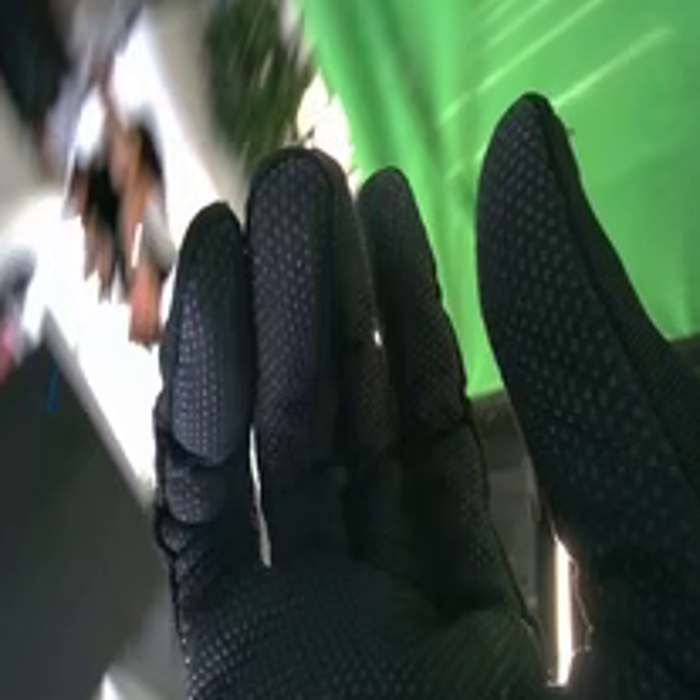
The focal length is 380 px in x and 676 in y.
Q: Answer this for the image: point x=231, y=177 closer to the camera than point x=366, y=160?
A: No
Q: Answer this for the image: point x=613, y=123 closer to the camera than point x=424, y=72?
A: Yes
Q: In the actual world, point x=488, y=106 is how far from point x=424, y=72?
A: The distance is about 0.7 ft.
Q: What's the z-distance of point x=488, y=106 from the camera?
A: Point x=488, y=106 sits about 3.9 ft away.
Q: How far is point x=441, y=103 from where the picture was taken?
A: It's about 4.0 ft away.
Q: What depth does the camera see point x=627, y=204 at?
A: Estimated at 3.5 ft.
